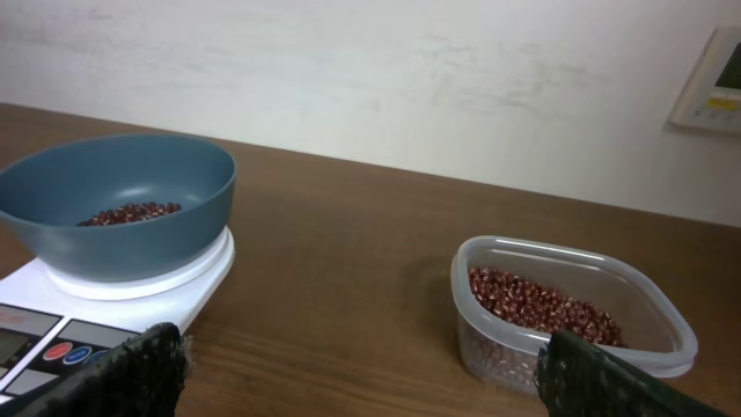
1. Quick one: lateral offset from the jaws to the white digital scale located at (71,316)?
Left: 21.7 cm
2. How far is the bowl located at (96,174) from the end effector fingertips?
Approximately 36.6 cm
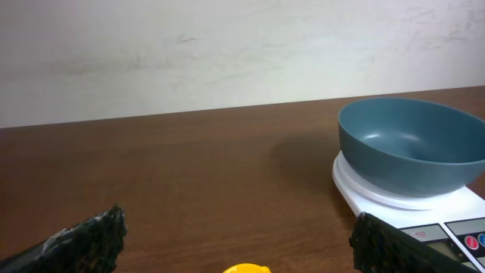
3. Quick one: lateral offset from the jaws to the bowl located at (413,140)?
Right: 25.3 cm
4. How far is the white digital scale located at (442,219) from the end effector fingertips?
Approximately 29.1 cm
